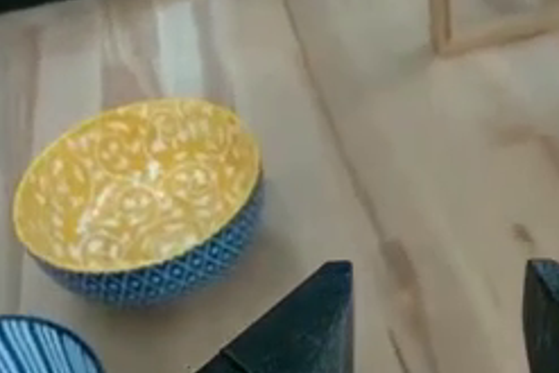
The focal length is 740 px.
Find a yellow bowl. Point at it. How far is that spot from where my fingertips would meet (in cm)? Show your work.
Where the fingertips would meet: pixel (451, 303), depth: about 10.9 cm
Yellow bowl: pixel (134, 188), depth: about 40.7 cm
Ahead = object depth - fingertip depth = 40.7 - 10.9 = 29.8 cm
Right of the fingertips: about -14.6 cm
Down from the fingertips: about -1.3 cm
Total distance = sqrt(ahead^2 + right^2 + down^2) = sqrt(29.8^2 + (-14.6)^2 + (-1.3)^2) = 33.2 cm
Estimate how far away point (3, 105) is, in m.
0.51
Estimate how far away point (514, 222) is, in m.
0.40
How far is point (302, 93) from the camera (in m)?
0.49
